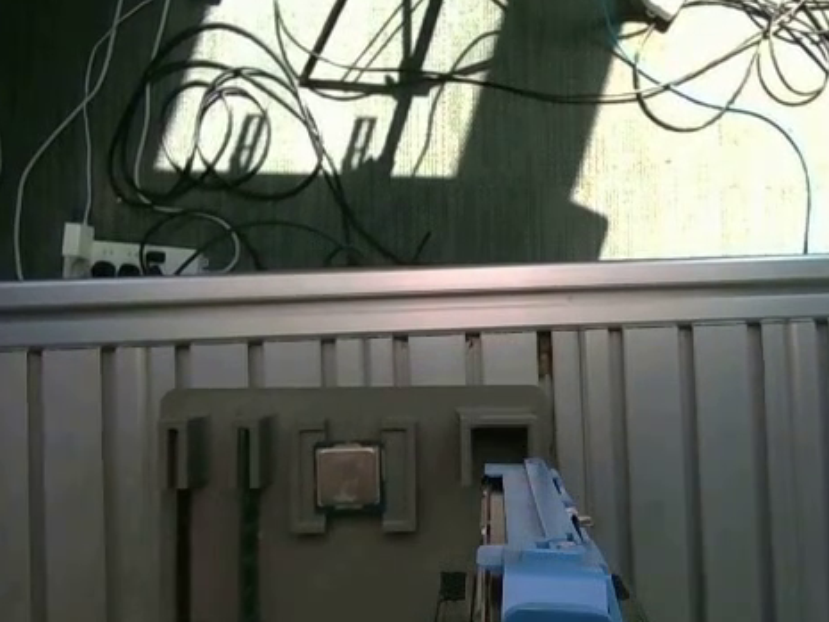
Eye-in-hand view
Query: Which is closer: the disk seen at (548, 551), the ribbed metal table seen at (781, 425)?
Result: The disk.
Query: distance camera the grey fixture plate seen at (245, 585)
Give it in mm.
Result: 364 millimetres.
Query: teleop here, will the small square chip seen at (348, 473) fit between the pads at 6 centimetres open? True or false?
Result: True.
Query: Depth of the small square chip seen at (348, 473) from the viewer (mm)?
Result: 366 millimetres.
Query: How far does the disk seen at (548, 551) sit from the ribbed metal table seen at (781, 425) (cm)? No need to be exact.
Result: 31 centimetres.
